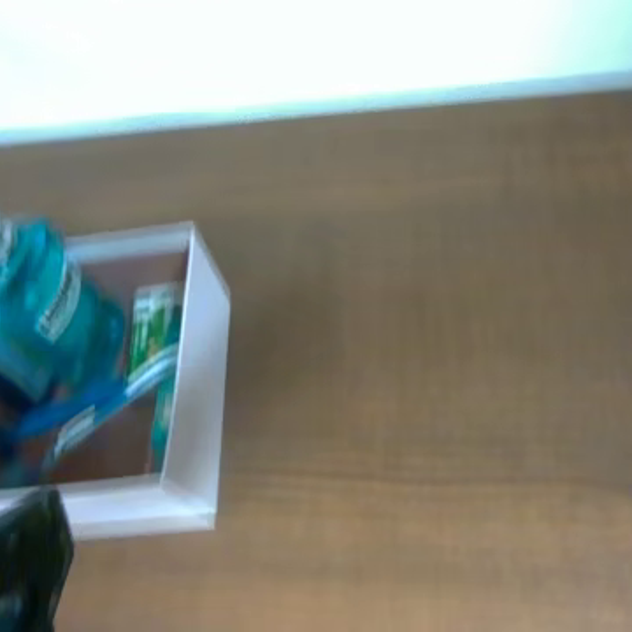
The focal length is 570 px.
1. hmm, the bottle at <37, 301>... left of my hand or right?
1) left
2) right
1
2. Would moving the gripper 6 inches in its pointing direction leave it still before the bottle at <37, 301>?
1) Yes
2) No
1
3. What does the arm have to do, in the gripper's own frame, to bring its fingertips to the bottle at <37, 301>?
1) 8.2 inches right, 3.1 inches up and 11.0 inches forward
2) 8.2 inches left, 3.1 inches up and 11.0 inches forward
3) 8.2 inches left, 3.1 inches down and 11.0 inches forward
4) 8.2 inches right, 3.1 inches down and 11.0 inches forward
3
